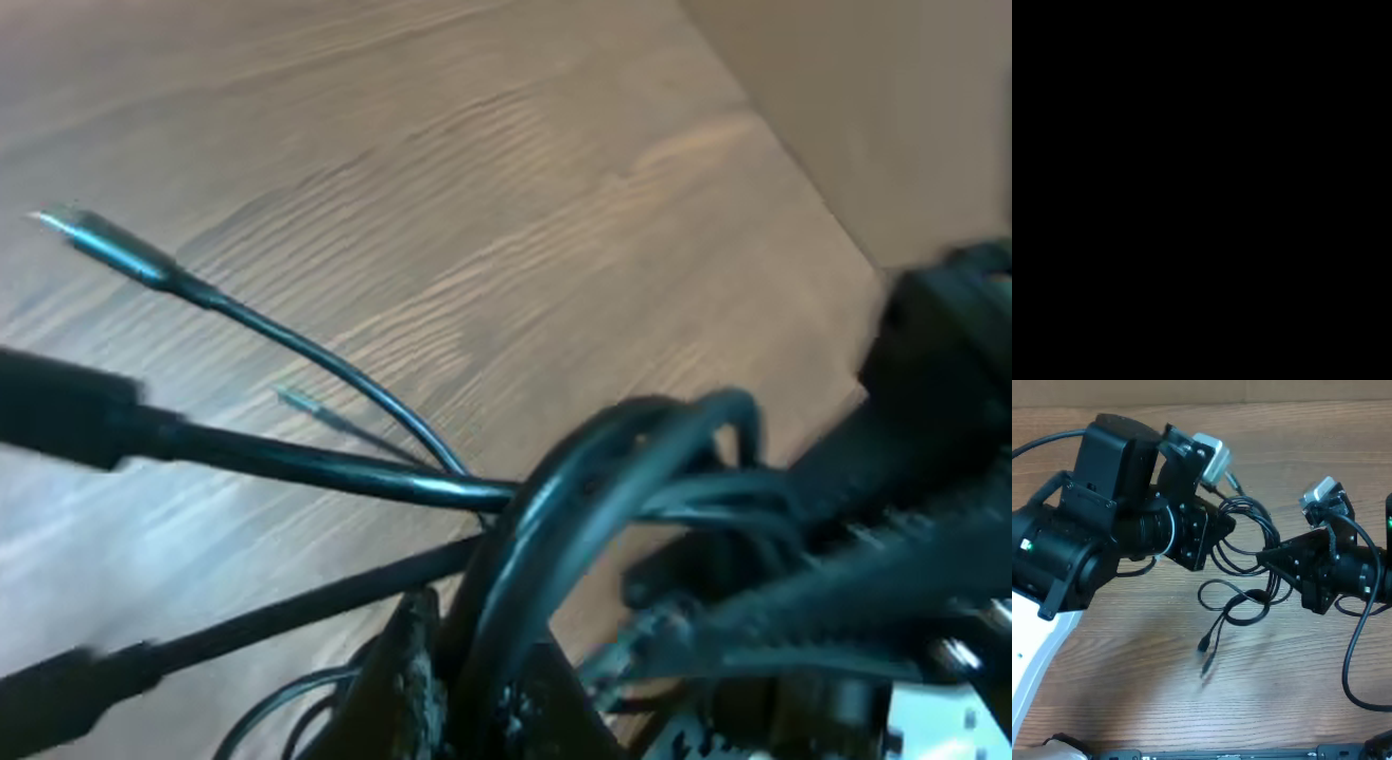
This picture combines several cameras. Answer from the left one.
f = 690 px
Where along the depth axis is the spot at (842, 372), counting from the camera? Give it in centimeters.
75.8
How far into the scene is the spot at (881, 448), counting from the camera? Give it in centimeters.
13.5
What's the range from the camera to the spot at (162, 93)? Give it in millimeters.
494
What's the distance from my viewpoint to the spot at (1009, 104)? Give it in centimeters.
67.7
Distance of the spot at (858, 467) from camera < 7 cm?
no
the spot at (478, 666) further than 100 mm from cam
no
